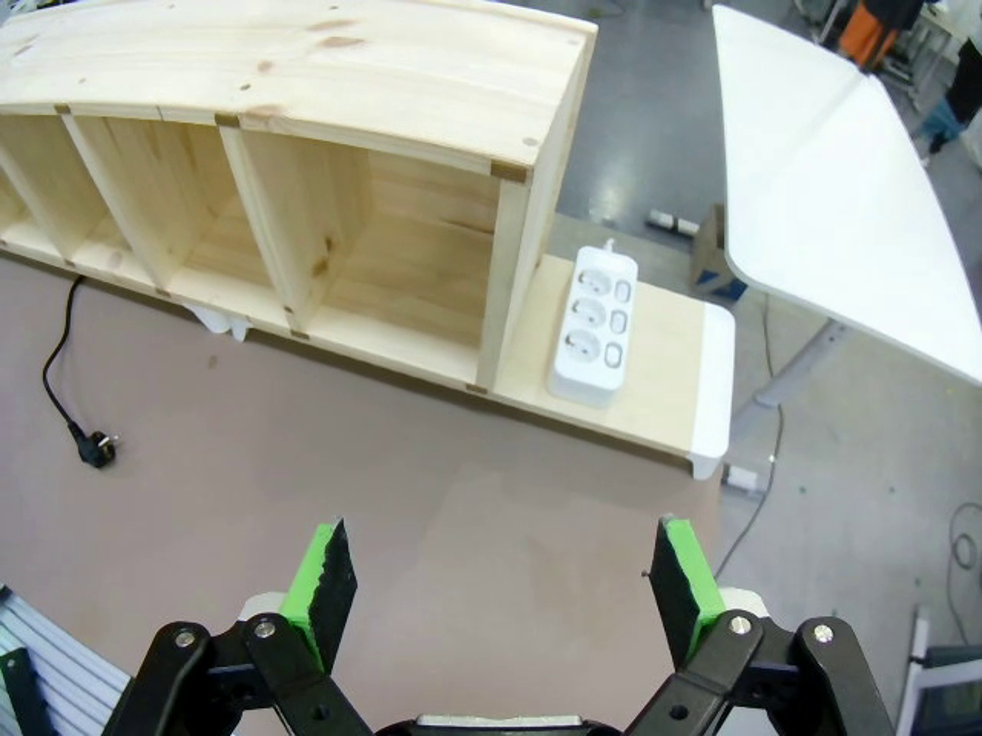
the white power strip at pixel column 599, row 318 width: 7.0 centimetres
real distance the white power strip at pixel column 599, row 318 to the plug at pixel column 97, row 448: 55.7 centimetres
